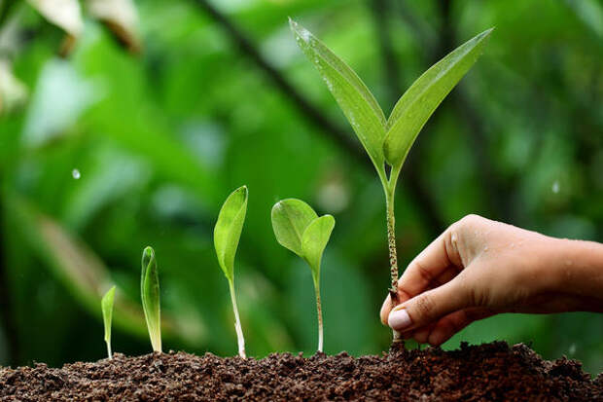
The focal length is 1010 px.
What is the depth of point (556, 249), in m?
0.609
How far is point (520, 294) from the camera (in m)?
0.615
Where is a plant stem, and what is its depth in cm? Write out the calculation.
Location: (393, 251)
Opposite edges: (389, 187), (397, 341)
Size in pixels = √((397 − 389)² + (341 − 187)²) = 154 px
Physical size ≈ 10.2 cm
Depth = focal length × physical size / size in pixels = 1010 × 10.2 / 154 = 66.9 cm
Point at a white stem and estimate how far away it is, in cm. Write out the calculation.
Location: (237, 322)
Opposite edges: (230, 280), (243, 357)
Size in pixels = √((243 − 230)² + (357 − 280)²) = 78 px
Physical size ≈ 5.5 cm
Depth = focal length × physical size / size in pixels = 1010 × 5.5 / 78 = 71.2 cm
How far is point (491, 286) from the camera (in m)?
0.618
